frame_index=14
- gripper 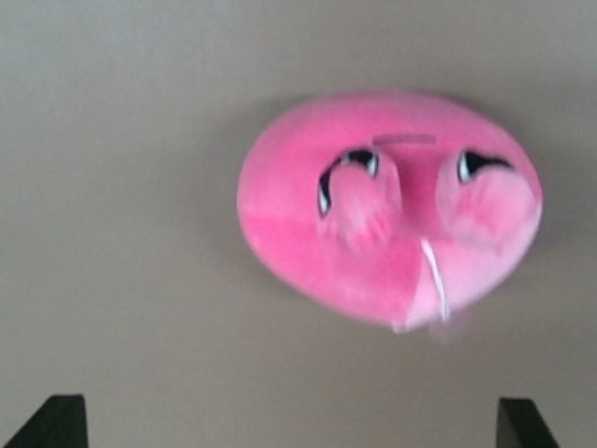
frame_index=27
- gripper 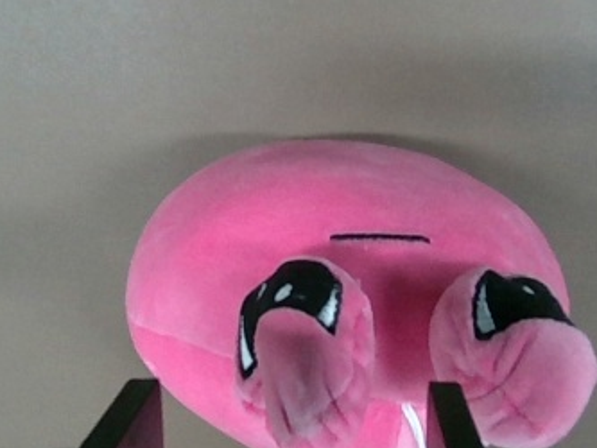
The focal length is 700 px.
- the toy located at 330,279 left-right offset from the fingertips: Right 0.9 centimeters.
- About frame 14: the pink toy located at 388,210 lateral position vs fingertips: Right 3.6 centimeters.
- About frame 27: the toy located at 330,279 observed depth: 20.9 centimeters.
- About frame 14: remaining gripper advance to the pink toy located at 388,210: 18.2 centimeters.
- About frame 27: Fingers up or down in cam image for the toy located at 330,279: Up.
